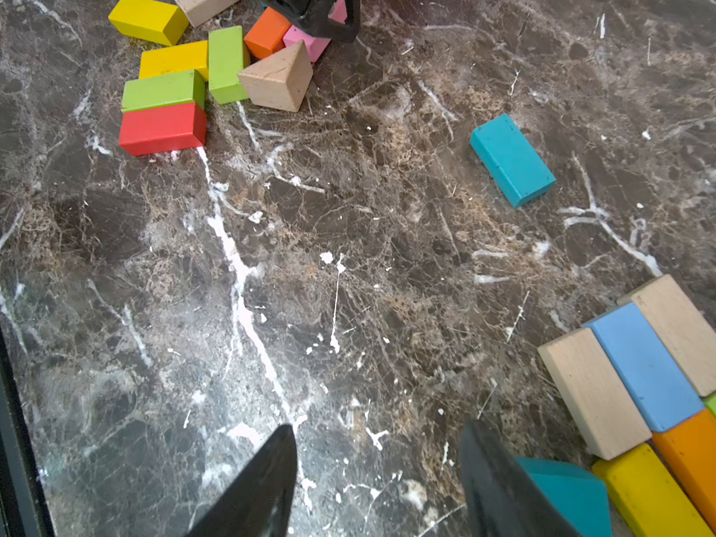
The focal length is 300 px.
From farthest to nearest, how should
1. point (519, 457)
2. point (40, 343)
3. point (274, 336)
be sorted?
point (40, 343) → point (274, 336) → point (519, 457)

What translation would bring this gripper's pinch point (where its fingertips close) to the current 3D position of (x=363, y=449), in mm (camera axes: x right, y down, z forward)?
(-4, 51, 86)

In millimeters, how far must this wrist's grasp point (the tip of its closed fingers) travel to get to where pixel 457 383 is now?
104

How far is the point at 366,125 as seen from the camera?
0.24m

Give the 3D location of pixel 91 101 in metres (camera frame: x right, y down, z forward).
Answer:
(-0.235, -0.138, 0.285)

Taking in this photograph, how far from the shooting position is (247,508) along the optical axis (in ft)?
0.21

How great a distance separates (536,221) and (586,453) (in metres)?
0.14

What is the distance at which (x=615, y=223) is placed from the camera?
0.640ft

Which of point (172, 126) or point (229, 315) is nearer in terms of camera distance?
point (229, 315)

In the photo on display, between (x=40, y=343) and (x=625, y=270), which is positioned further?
(x=40, y=343)

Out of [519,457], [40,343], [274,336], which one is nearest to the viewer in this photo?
[519,457]

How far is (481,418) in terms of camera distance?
17.6cm

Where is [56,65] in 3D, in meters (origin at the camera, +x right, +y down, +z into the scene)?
(-0.281, -0.178, 0.302)

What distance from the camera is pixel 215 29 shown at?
290 mm

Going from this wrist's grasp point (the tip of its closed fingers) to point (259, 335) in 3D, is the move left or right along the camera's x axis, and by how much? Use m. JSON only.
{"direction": "left", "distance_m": 0.073}

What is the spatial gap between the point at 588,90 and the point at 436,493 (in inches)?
11.54

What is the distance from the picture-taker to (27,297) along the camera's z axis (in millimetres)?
239

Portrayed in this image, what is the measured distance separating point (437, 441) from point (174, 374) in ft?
0.57

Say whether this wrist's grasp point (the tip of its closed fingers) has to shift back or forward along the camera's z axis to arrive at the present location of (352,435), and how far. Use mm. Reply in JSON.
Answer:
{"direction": "forward", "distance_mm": 89}

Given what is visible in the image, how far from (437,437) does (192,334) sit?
0.565 ft

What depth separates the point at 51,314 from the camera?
233 millimetres

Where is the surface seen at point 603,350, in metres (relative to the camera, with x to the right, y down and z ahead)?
(0.143, 0.044, 0.164)

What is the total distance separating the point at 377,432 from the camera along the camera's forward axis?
18.2 centimetres

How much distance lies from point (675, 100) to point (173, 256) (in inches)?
15.64

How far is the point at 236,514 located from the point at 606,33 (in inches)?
14.66

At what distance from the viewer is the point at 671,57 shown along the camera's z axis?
22.3 centimetres

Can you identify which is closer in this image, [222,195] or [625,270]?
[625,270]
